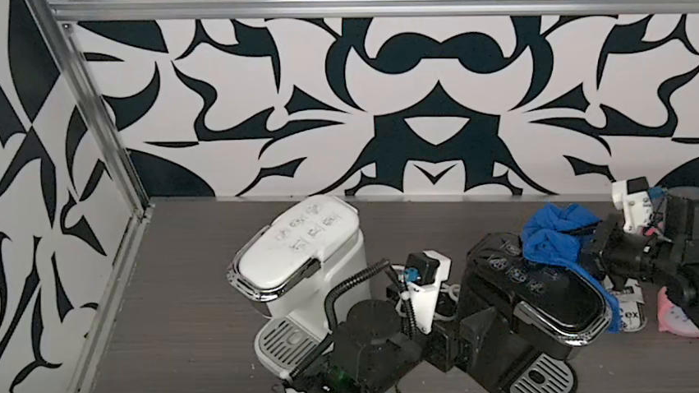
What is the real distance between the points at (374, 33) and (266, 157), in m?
0.330
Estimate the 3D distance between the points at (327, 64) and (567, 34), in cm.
39.6
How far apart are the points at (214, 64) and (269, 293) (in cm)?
44.9
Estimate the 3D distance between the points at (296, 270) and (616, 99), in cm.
66.3
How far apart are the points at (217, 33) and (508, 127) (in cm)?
52.4
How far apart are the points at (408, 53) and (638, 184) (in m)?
0.431
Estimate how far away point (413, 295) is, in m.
0.708
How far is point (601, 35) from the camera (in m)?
1.007
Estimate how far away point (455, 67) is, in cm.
104.7
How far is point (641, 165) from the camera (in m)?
1.216
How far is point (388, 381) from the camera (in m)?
0.700
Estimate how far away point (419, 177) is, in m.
1.221
